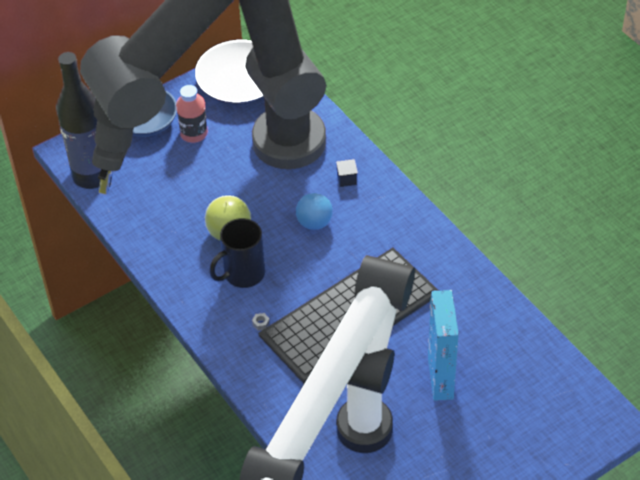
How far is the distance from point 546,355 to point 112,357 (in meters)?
1.21

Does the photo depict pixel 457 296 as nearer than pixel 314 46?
Yes

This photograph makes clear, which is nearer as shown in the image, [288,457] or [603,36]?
[288,457]

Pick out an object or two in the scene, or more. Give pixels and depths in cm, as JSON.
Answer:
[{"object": "bottle", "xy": [77, 124], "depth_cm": 268.8}, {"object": "bowl", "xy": [227, 73], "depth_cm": 300.4}]

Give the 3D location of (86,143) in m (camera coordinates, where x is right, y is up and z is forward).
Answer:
(-0.423, 0.175, 2.729)

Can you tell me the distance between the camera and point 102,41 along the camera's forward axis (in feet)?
8.35

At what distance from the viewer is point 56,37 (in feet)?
9.55

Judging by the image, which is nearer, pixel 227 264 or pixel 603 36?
pixel 227 264

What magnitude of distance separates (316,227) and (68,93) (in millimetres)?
500

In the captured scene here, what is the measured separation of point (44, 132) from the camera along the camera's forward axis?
3.06 m

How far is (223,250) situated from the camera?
2604 mm

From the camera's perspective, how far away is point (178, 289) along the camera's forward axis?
105.01 inches

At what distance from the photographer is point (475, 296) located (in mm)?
2640

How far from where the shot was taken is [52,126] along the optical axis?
306.2 cm

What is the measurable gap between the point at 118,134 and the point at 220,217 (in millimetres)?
237

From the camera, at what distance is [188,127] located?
286.1 centimetres

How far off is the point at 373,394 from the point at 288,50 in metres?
0.66

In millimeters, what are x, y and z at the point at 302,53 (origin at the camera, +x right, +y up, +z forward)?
(-31, 334, 2700)
